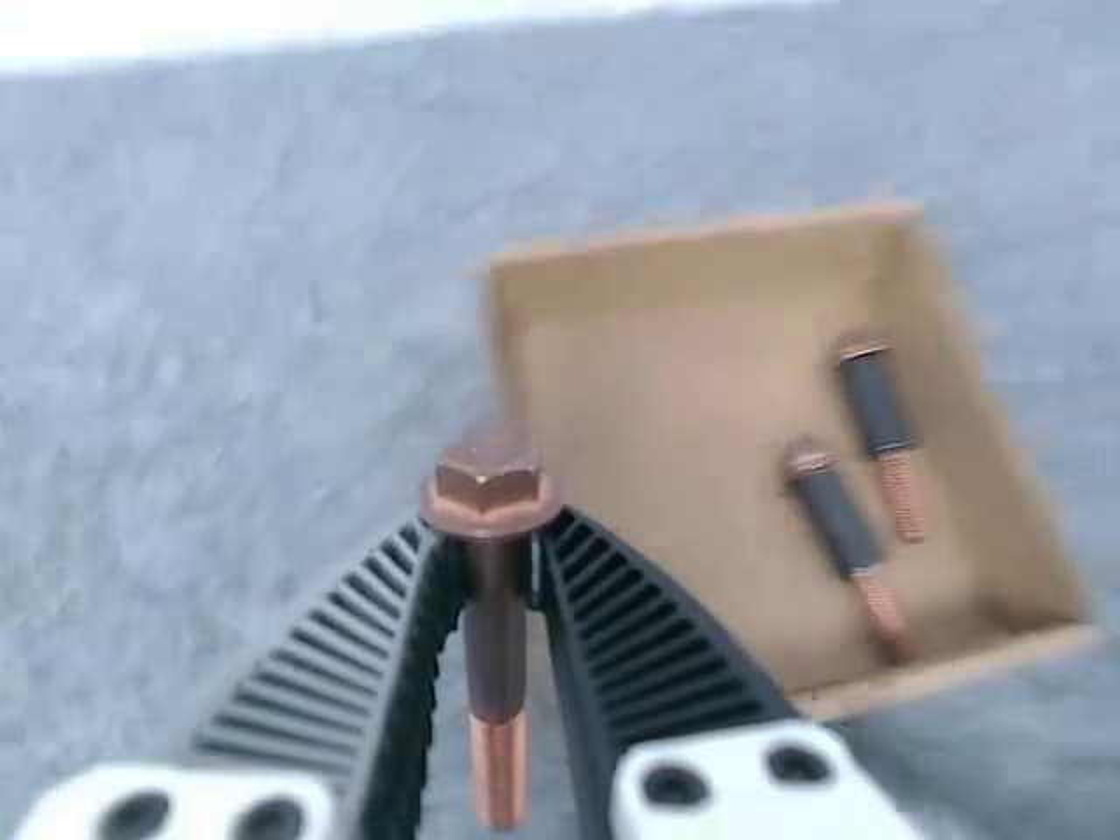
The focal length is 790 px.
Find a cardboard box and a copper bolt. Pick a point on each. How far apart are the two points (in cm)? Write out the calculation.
Cardboard box: pixel (662, 357), depth ≈ 28.2 cm
Copper bolt: pixel (487, 494), depth ≈ 10.7 cm
Offset across the image ≈ 5.8 cm
Depth offset = 28.2 - 10.7 = 17.5 cm
Total distance = √(offset across the image² + depth offset²) = √(5.8² + 17.5²) = 18.4 cm
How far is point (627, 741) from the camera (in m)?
0.08
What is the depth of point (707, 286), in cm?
28.4
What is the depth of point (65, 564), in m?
0.24
